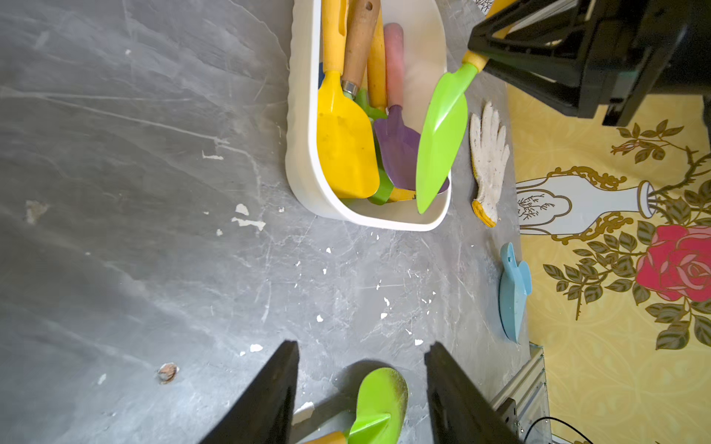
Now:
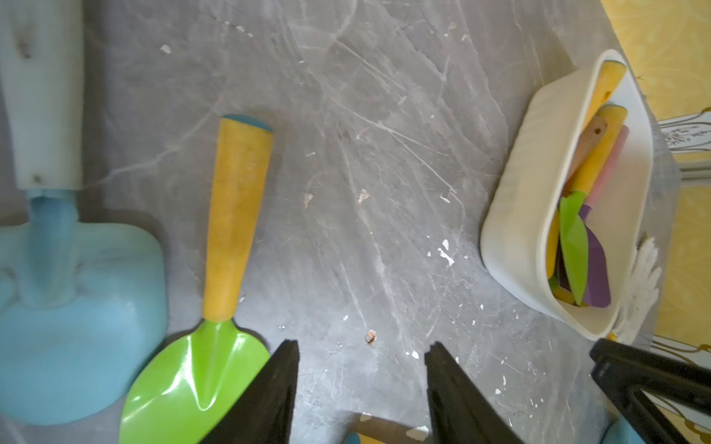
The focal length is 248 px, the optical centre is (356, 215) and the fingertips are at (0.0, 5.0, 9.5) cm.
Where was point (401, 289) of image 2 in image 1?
[191, 293]
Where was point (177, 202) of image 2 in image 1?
out of view
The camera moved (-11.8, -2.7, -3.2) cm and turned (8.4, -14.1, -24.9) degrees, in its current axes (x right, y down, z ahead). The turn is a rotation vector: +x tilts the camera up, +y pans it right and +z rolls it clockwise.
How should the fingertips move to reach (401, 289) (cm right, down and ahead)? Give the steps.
Match in image 1: (191, 293)
Lens distortion: small
Without the rotation = (191, 293) rotated by (-8.4, 14.1, 24.9) degrees = (241, 262)
Parallax in x = 241 - 401 = -160 px
Pixels from centre = 241 - 356 = -115 px
Depth = (focal length * move right - pixels from centre * move ahead) / parallax = (248 * (-11.8) - (-115) * (-3.2)) / (-160) = (-2926.4 - 368) / (-160) = -3294.4 / (-160) = 20.6 cm
Right of the camera: about 3.7 cm
Down from the camera: about 5.7 cm
From the fingertips = (right, down, depth) - fingertips = (3.7, 5.7, 20.6) - (0.0, 5.0, 9.5) = (3.7, 0.7, 11.1) cm
Would closing now pinch that exact spot? no
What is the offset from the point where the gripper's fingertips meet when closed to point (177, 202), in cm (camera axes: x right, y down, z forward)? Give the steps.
Match in image 1: out of view, so can't triangulate
Depth: about 13.8 cm
Right of the camera = (x - centre x) * depth / focal length = (177 - 356) * 13.8 / 248 = -10.0 cm
Down from the camera = (y - centre y) * depth / focal length = (202 - 215) * 13.8 / 248 = -0.7 cm
From the fingertips = (right, down, depth) - fingertips = (-10.0, -0.7, 13.8) - (0.0, 5.0, 9.5) = (-10.0, -5.7, 4.3) cm
Would closing now pinch that exact spot? no
